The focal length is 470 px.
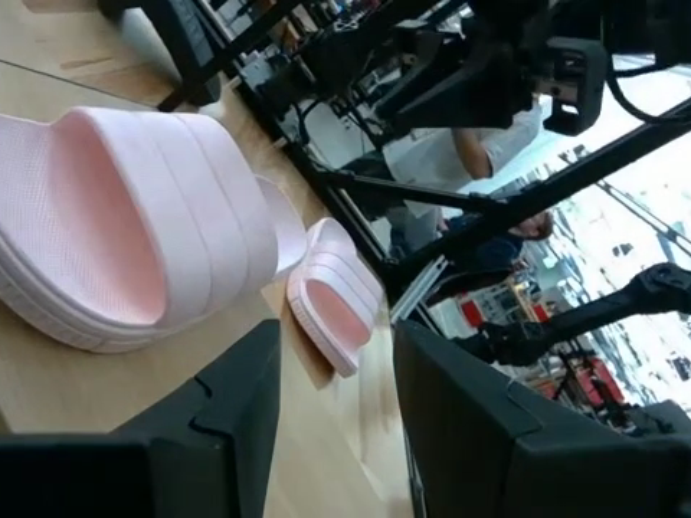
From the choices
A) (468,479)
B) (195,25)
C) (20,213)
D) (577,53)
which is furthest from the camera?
(195,25)

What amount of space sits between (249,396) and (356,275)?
0.454 meters

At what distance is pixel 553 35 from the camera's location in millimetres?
333

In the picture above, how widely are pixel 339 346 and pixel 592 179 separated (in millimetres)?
517

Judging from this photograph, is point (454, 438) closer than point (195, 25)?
Yes

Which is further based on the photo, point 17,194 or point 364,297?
point 364,297

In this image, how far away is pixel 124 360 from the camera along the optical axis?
19.6 cm

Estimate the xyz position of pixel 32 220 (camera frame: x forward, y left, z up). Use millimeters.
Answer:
(151, 108, 13)

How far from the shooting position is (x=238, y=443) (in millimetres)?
62

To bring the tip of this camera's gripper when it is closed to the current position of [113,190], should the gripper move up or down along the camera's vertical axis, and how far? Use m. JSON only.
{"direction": "up", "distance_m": 0.046}

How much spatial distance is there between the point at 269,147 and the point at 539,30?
0.428 metres

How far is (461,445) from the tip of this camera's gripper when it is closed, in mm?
42

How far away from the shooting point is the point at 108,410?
0.573 ft

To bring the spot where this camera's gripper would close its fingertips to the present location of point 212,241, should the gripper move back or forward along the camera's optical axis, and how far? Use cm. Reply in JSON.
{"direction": "forward", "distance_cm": 7.8}

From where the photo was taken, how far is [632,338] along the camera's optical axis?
148.33 inches

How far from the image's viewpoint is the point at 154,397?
202mm

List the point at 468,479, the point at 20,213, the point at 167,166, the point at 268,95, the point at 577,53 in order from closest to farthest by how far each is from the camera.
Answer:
the point at 468,479 → the point at 20,213 → the point at 167,166 → the point at 577,53 → the point at 268,95

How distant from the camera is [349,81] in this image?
2.181ft

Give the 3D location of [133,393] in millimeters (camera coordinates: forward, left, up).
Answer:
(191, 91, -58)

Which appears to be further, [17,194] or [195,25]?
[195,25]

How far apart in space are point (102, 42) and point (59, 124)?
1.000 ft

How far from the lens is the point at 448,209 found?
0.801m

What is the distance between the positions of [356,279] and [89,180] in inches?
14.34

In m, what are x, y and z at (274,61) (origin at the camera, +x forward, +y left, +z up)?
(0.782, 0.122, 0.335)

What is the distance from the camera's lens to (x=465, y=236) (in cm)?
80.4

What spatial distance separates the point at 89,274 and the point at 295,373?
0.191 metres

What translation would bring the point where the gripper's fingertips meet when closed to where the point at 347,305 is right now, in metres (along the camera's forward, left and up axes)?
(0.356, -0.001, -0.027)
